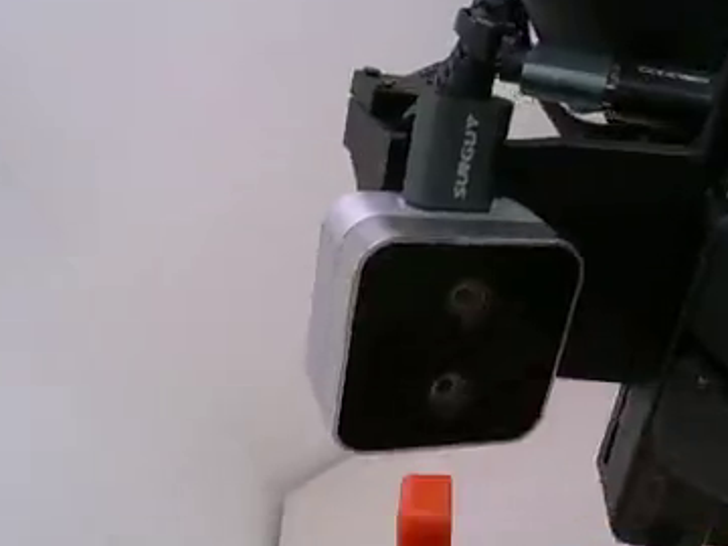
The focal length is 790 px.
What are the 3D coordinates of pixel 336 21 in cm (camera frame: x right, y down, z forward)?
(-2.7, -26.9, 87.4)

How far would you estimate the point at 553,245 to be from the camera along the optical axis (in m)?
0.132

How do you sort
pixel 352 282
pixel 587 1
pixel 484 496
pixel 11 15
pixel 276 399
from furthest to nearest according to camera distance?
pixel 276 399, pixel 11 15, pixel 484 496, pixel 587 1, pixel 352 282

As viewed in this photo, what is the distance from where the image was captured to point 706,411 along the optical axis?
0.402 ft

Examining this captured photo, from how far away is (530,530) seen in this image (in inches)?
27.33

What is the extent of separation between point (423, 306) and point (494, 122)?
3.3 cm

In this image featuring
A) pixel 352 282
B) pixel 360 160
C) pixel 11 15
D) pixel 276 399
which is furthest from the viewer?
pixel 276 399

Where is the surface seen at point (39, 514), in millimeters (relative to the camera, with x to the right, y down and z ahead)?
(-258, 194, 641)

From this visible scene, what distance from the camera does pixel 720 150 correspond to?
0.458 ft

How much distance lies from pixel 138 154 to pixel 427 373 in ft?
2.746

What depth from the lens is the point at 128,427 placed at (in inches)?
32.62

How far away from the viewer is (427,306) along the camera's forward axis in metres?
0.129

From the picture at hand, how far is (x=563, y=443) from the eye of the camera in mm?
782

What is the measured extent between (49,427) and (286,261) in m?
0.335

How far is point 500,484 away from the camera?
2.574 ft

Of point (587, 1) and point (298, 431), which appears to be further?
point (298, 431)

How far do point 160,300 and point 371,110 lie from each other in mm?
852

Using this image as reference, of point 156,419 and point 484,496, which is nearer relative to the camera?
point 484,496

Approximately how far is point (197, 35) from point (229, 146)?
120 millimetres

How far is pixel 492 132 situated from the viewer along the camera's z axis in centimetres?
13.2

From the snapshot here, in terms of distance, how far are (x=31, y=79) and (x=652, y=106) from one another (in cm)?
85.3

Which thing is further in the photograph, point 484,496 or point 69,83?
point 69,83

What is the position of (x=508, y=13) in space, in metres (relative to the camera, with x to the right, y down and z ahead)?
(0.023, -0.041, 0.127)
